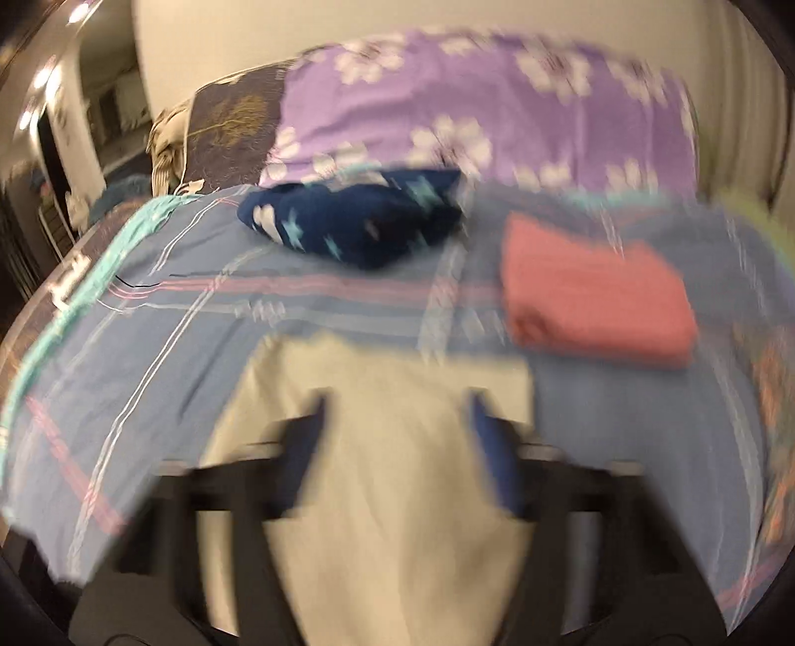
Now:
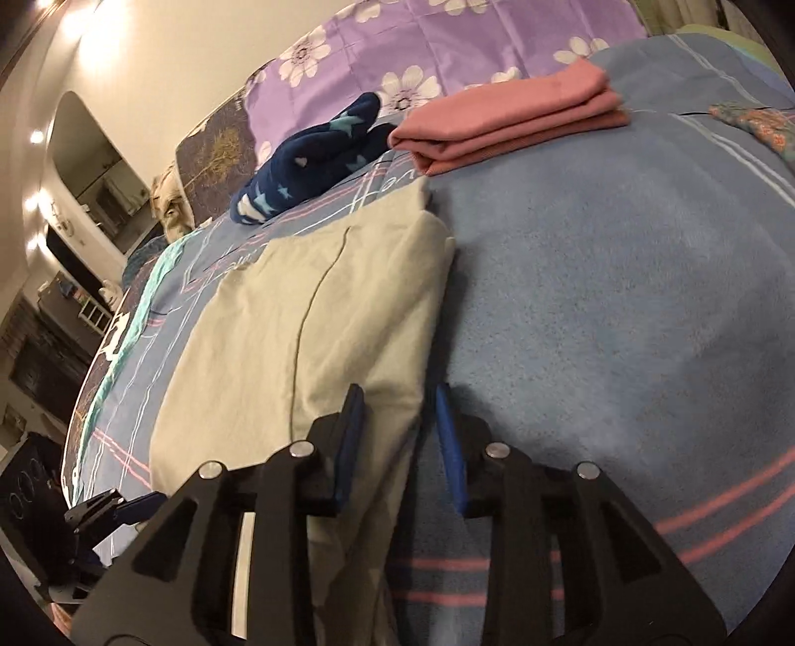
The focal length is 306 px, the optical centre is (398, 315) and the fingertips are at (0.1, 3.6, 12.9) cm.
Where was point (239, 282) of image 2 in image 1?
[278, 371]
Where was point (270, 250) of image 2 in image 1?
[331, 356]
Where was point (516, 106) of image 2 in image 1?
[616, 321]
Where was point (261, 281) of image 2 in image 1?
[315, 392]
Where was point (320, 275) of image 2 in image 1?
[411, 439]
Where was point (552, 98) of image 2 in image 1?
[644, 325]
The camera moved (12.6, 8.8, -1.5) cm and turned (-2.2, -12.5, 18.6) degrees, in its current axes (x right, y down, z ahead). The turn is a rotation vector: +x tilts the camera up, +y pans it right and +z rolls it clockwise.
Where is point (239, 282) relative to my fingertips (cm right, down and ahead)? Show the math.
In image 1: (278, 371)
Lens distortion: too large to triangulate
Estimated depth ≈ 26.6 cm
Right of the camera ≈ -15.4 cm
Down from the camera ≈ -3.1 cm
From the fingertips = (right, down, depth) - fingertips = (-15.4, -3.1, 26.6) - (0.1, 3.6, 12.9) = (-15.5, -6.7, 13.7) cm
Between the fingers? no
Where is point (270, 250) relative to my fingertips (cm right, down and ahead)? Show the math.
In image 1: (331, 356)
Lens distortion: small
With the camera's turn undone = (331, 356) rotated by (2.2, 12.5, -18.6) degrees = (412, 352)
Shift in x = 412 - 270 = 142 px
Pixels from centre = 412 - 398 = 14 px
Depth = (focal length × move right - pixels from centre × move ahead) / shift = (306 × 12.6 - 14 × (-1.5)) / 142 = (3855.6 - (-21)) / 142 = 3876.6 / 142 = 27.3 cm
Right of the camera ≈ -12.4 cm
Down from the camera ≈ -6.3 cm
From the fingertips = (right, down, depth) - fingertips = (-12.4, -6.3, 27.3) - (0.1, 3.6, 12.9) = (-12.5, -9.9, 14.4) cm
Between the fingers? no
